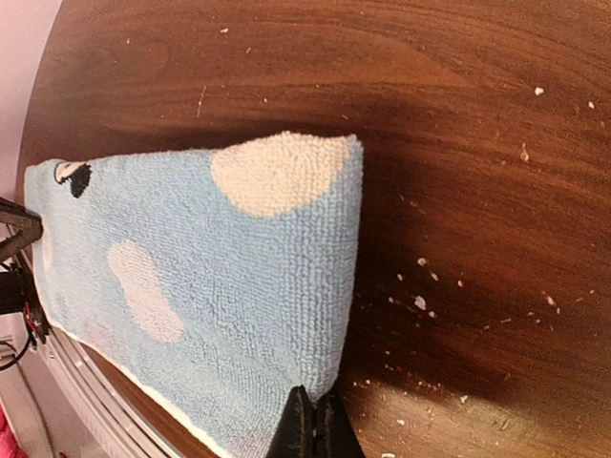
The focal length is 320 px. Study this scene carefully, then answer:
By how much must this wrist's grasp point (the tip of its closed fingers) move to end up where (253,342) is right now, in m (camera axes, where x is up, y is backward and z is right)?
(0.019, -0.002, -0.019)

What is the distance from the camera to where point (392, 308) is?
11.9cm

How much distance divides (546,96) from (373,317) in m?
0.108

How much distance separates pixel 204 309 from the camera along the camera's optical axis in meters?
0.105

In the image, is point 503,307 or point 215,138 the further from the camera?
point 215,138

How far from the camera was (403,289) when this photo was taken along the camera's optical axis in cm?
11.7

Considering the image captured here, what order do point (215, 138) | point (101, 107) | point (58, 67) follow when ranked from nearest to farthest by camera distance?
point (215, 138)
point (101, 107)
point (58, 67)

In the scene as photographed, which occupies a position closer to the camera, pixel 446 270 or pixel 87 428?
pixel 446 270

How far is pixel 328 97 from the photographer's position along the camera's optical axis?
0.423 feet

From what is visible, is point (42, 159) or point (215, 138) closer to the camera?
point (215, 138)

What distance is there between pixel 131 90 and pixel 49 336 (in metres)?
0.342

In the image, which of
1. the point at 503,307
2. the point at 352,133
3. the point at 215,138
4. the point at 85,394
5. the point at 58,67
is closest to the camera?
the point at 503,307

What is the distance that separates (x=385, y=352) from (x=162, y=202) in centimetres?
10.2

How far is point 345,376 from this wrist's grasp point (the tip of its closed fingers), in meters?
0.040

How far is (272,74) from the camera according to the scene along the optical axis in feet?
0.465

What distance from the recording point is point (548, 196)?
0.091m

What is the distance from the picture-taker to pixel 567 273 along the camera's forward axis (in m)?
0.088

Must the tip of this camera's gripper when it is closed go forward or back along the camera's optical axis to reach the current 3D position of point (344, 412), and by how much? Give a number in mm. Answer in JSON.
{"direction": "back", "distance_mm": 20}

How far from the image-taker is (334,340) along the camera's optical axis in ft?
0.264

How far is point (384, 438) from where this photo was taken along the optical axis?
120mm

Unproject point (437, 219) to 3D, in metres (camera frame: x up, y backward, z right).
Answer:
(0.003, -0.110, 0.046)

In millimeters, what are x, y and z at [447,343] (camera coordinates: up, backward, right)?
(-44, -109, 51)

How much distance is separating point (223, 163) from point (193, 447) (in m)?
0.203

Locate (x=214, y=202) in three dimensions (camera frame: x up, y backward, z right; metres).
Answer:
(0.007, -0.095, -0.029)

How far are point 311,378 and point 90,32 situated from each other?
1.291 feet

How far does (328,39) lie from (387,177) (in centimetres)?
6.9

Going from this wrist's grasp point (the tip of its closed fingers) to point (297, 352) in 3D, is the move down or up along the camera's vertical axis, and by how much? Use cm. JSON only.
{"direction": "up", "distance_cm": 2.0}
